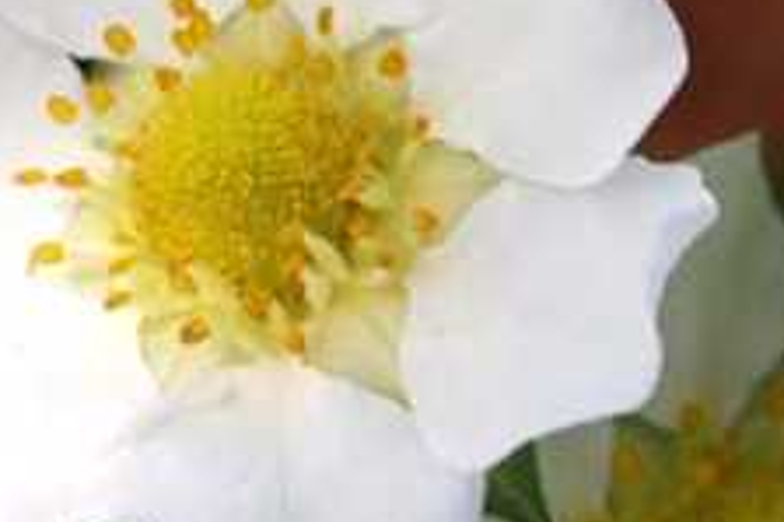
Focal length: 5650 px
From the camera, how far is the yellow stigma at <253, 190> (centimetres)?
about 17 cm

